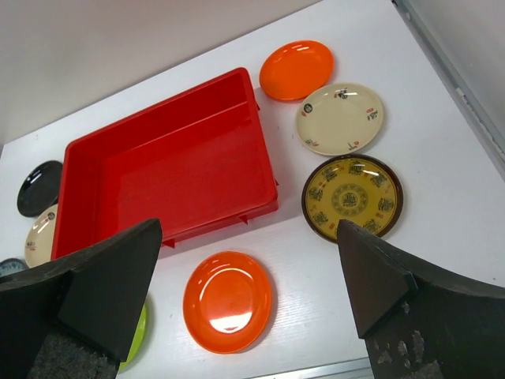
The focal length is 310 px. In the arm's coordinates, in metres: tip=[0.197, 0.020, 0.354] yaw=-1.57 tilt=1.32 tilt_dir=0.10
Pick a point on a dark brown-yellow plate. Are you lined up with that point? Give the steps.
Dark brown-yellow plate: at (352, 197)
Spot straight below the gripper: (343, 295)
Gap right in the picture ≈ 0.028 m
Gap up in the picture ≈ 0.148 m
Picture right, in the arm's axes = (cos(yaw), sin(yaw)) = (cos(-1.57), sin(-1.57)) = (0.001, -1.000)
Picture up, in the arm's axes = (-sin(yaw), cos(yaw)) = (1.000, 0.001)
Move = gap right * picture right + gap up * picture up = 0.028 * (0.001, -1.000) + 0.148 * (1.000, 0.001) = (0.148, -0.028) m
Goal = tip + move = (0.197, 0.020) + (0.148, -0.028) = (0.345, -0.008) m
Distance to move = sqrt(0.148^2 + (-0.028)^2) = 0.151 m
Lined up (within 0.02 m)? 0.151 >= 0.02, so no
